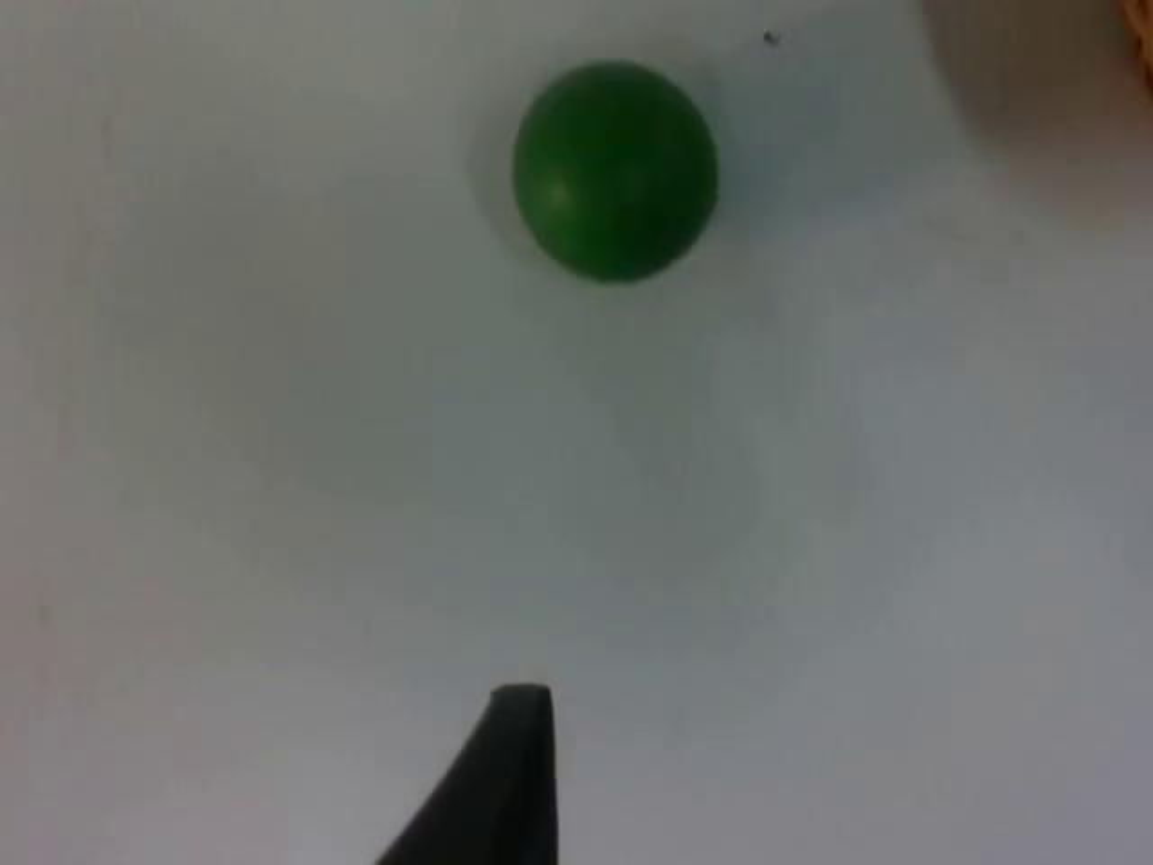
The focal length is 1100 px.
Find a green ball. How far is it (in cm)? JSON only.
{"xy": [618, 172], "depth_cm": 21.3}
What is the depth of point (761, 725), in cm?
25.9
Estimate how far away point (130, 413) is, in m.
0.25
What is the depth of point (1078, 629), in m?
0.26
